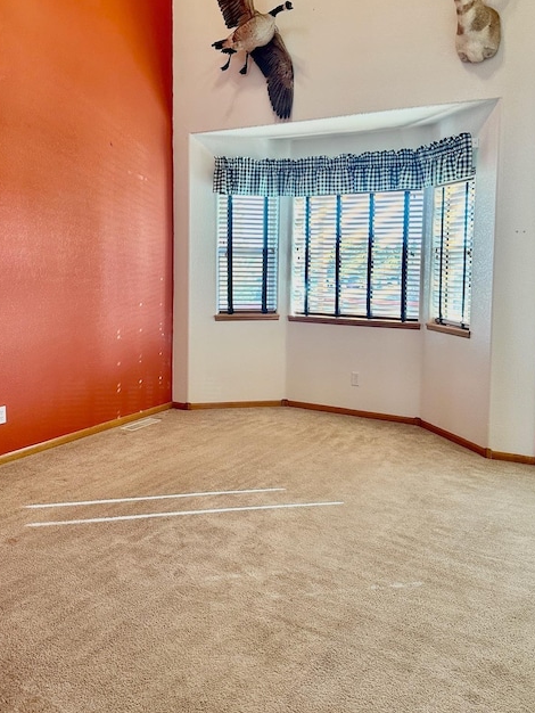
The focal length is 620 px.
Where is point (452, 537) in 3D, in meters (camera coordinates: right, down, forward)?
(0.89, 0.86, 3.10)

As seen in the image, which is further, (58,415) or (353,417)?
(353,417)

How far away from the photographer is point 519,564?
2.85 meters

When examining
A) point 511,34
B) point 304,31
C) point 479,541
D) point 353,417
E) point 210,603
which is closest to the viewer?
point 210,603

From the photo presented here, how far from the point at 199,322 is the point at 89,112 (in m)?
2.00

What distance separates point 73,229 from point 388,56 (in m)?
2.59

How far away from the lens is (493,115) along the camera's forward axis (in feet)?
13.6

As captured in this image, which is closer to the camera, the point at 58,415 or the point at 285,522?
the point at 285,522

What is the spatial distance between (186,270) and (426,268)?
2055 mm

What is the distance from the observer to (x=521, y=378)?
14.0 feet

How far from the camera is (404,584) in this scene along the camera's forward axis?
2.63m

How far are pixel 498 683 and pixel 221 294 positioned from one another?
406 cm

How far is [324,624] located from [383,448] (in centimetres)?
238

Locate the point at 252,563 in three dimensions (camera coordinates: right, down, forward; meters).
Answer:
(-0.07, 0.89, 2.77)

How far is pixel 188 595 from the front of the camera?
2.50 meters

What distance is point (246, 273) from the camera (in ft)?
18.4

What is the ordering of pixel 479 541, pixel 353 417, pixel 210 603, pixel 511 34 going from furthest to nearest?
pixel 353 417 → pixel 511 34 → pixel 479 541 → pixel 210 603

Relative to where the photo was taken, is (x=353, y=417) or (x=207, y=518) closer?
(x=207, y=518)

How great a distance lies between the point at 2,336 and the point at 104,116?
1.85 meters

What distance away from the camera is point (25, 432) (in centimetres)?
415

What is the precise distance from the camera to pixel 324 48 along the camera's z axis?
4.58 meters

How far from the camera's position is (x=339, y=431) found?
198 inches

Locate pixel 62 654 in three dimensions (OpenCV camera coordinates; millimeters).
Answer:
(-682, 981, 2101)
